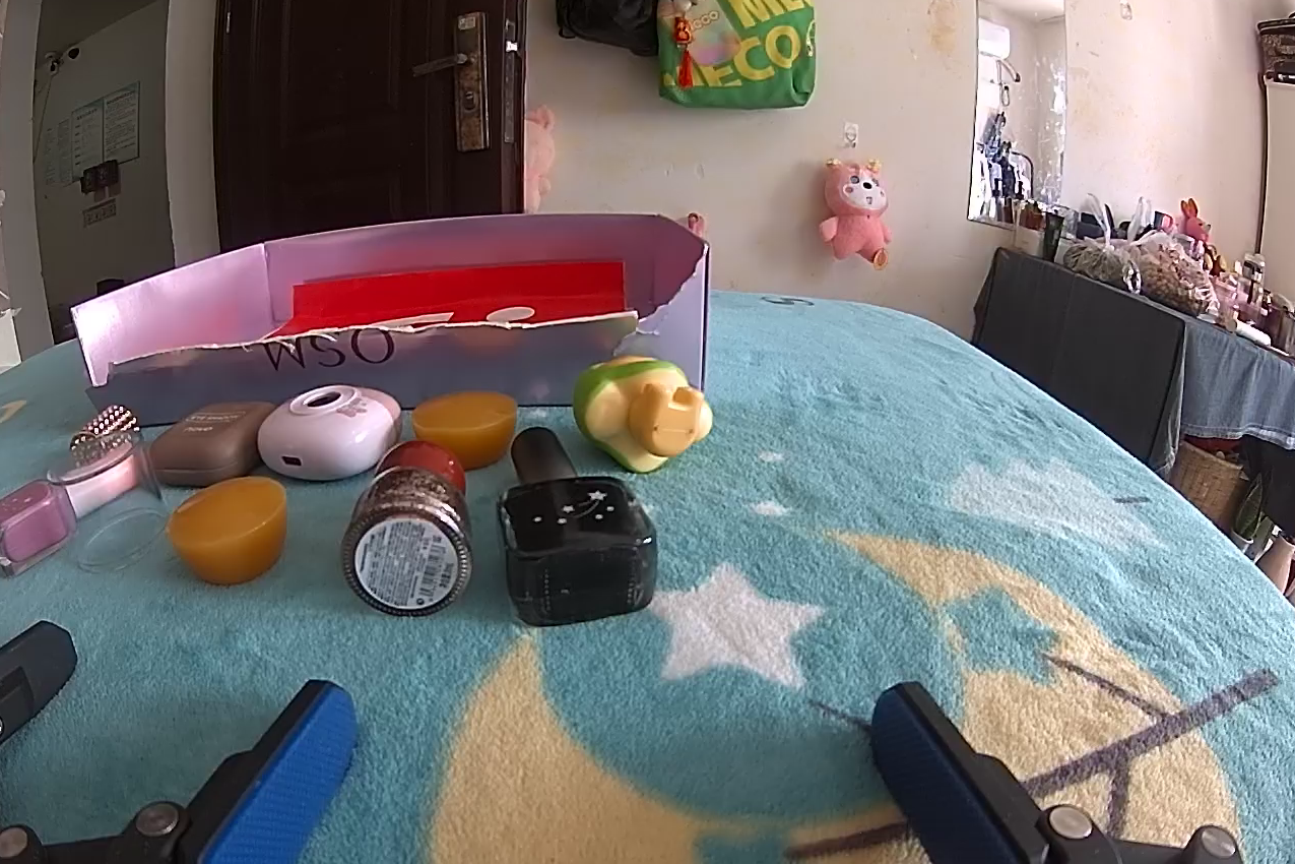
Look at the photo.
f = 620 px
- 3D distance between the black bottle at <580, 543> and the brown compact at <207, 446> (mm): 153
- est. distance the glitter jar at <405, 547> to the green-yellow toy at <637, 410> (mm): 87
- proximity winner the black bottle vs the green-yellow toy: black bottle
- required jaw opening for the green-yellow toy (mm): 36
